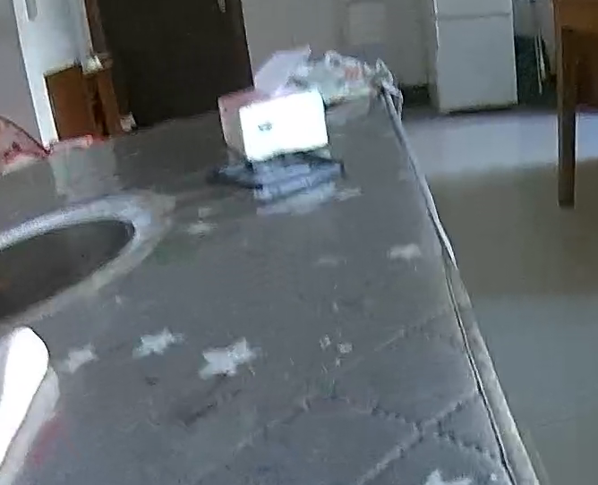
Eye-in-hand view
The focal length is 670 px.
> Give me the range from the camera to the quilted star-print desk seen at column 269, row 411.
26cm.
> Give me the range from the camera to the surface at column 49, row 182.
87cm.
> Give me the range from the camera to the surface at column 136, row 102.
462cm.
